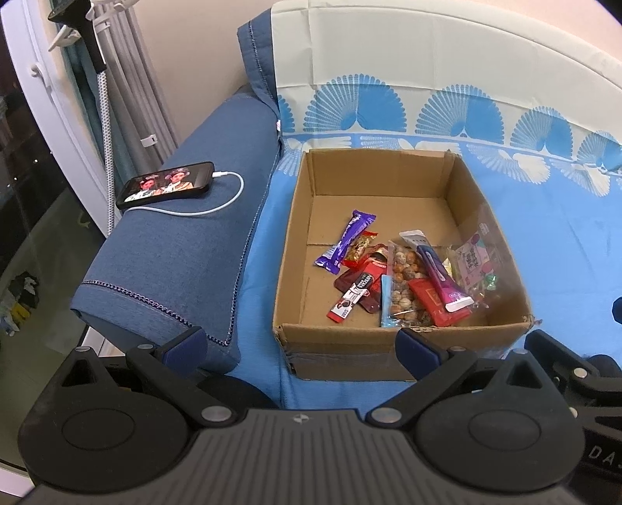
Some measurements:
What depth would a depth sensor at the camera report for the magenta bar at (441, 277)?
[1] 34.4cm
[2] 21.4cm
1
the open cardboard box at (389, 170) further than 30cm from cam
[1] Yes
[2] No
1
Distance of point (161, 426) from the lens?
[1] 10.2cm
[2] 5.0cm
2
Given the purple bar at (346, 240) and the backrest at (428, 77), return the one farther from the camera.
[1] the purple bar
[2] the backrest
2
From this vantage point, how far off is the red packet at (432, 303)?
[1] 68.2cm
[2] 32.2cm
2
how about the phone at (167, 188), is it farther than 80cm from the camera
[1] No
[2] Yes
1
